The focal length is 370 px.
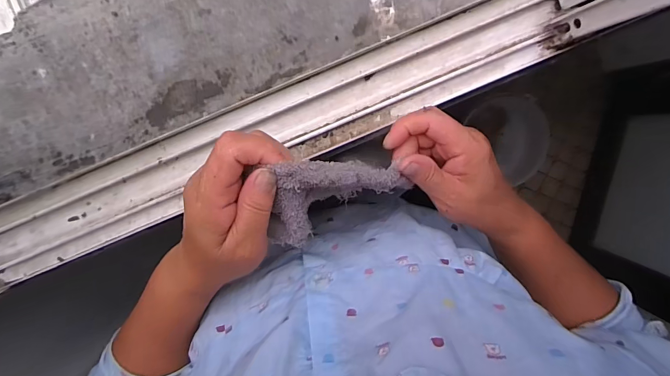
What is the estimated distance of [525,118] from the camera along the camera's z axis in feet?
3.61

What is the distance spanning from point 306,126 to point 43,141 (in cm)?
22.9

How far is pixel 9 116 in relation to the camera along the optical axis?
310mm

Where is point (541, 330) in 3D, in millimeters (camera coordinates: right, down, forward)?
(131, 91, 236)

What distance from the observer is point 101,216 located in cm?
33.0

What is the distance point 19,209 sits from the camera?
322 mm

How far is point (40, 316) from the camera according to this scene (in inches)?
19.90

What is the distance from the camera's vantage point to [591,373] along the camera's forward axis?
21.4 centimetres

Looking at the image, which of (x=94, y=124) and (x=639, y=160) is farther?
(x=639, y=160)

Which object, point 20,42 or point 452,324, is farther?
point 20,42

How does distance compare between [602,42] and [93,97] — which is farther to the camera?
[602,42]

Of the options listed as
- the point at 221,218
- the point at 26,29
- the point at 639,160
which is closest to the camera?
the point at 221,218

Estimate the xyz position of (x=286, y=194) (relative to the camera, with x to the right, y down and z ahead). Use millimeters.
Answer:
(-32, 4, 246)

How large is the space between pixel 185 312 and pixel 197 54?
0.711ft

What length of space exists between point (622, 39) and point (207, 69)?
4.247 ft

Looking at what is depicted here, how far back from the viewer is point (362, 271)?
299 mm

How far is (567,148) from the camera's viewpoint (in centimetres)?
133.5

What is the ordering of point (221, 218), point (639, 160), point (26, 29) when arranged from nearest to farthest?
point (221, 218), point (26, 29), point (639, 160)

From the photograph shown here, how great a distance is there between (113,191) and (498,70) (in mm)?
357

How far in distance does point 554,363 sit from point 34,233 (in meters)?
0.42

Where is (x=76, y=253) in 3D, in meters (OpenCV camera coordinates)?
(-0.234, 0.060, 0.332)

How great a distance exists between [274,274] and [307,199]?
97 millimetres

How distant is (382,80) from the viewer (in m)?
0.33
